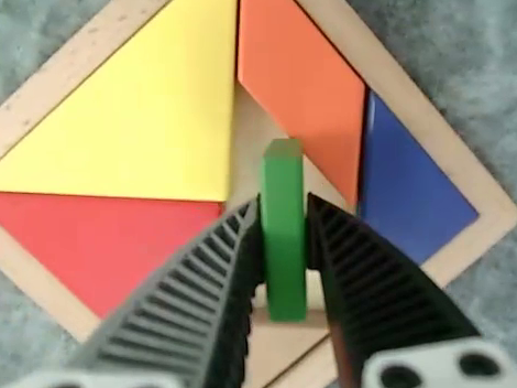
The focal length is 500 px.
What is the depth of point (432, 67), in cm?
14.6
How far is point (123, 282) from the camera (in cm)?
14.1
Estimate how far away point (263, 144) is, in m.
0.141
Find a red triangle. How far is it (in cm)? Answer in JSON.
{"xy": [94, 243], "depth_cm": 13.8}
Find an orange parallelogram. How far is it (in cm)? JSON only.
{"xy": [301, 72], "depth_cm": 13.5}
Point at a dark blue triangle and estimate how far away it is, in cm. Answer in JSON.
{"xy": [406, 181], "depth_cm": 14.2}
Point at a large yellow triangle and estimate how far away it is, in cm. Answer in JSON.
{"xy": [160, 115], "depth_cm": 13.4}
